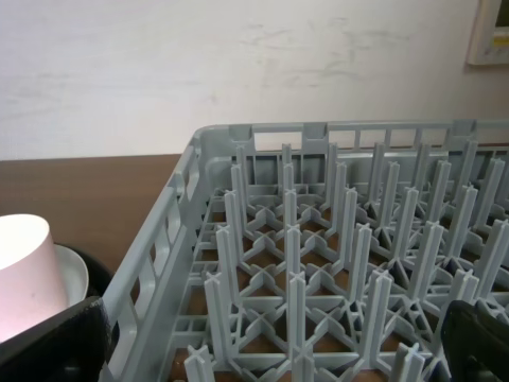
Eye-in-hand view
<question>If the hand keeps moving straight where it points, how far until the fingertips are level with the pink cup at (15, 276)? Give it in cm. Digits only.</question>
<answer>12.0</answer>
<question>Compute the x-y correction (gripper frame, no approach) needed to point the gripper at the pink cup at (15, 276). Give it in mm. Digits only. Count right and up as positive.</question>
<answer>(-181, -84)</answer>
